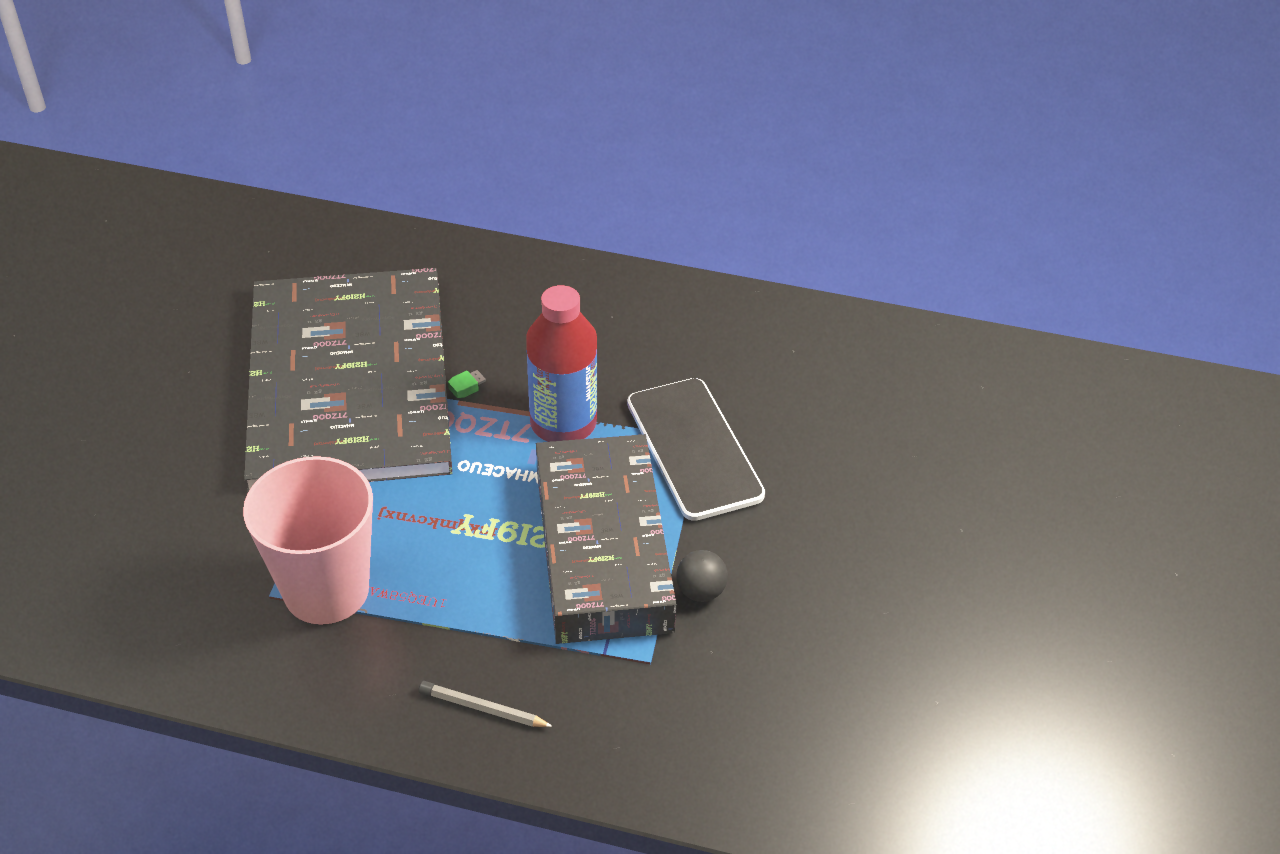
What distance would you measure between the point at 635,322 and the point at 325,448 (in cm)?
31.0

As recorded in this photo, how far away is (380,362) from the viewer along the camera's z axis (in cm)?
131.5

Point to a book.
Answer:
(349, 375)

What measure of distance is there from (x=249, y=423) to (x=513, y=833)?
73.5cm

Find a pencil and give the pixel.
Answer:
(481, 704)

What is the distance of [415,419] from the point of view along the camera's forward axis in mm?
1270

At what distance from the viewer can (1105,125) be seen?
2793 millimetres

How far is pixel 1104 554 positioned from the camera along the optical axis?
47.67 inches

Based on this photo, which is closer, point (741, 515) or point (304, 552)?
point (304, 552)

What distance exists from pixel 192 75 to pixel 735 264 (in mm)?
1117

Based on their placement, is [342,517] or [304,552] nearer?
[304,552]

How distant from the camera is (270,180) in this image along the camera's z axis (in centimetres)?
263.0

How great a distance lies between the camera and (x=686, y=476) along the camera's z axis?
1244 millimetres

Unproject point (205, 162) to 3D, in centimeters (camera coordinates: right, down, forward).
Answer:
(-75.9, -46.2, 266.1)

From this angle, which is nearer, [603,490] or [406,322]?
[603,490]

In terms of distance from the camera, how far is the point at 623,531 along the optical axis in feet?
3.823

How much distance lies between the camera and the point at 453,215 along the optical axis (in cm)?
257.5

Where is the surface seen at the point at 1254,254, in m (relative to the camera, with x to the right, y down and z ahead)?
(1.028, -0.288, 2.548)

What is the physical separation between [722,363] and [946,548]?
26.8cm
